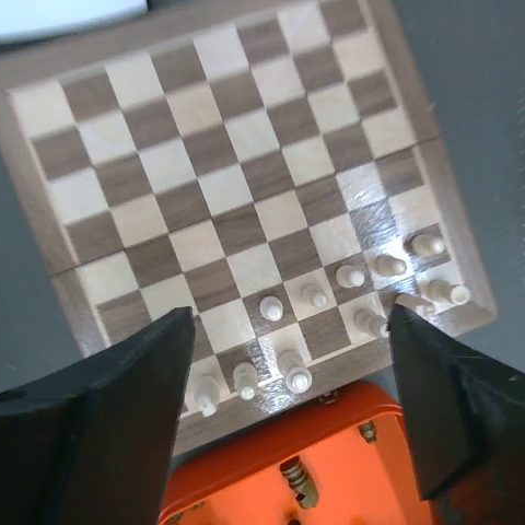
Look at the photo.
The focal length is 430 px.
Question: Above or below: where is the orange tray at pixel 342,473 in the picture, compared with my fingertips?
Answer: below

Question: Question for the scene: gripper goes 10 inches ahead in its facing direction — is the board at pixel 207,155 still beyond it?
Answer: no

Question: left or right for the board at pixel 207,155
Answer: left

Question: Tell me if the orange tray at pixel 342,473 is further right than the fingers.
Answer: yes

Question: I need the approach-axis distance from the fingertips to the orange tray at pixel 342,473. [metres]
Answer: 0.006 metres

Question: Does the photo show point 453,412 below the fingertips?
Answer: yes

